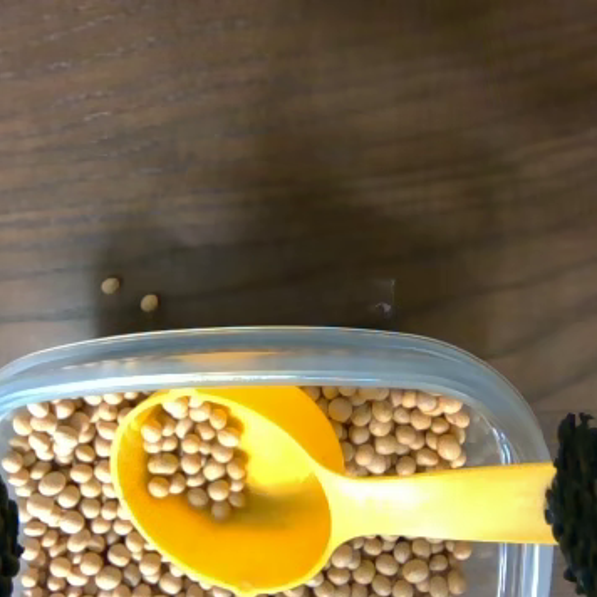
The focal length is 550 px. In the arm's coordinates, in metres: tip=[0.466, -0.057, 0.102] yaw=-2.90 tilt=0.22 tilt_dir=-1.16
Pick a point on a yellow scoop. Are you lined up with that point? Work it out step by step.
Yellow scoop: at (259, 552)
Going straight down, the gripper lands at: (270, 406)
Error right in the image ≈ -0.004 m
Error up in the image ≈ -0.056 m
Image right, in the arm's axes = (cos(yaw), sin(yaw)) = (cos(-2.90), sin(-2.90)) = (-0.971, -0.239)
Image up, in the arm's axes = (-sin(yaw), cos(yaw)) = (0.239, -0.971)
Move = error right × image right + error up × image up = -0.004 × (-0.971, -0.239) + (-0.056) × (0.239, -0.971) = (-0.009, 0.055) m
Goal = tip + move = (0.466, -0.057) + (-0.009, 0.055) = (0.457, -0.002) m
Length of the move = √((-0.009)² + 0.055²) = 0.056 m
Lined up (within 0.02 m)? 0.056 ≥ 0.02, so no
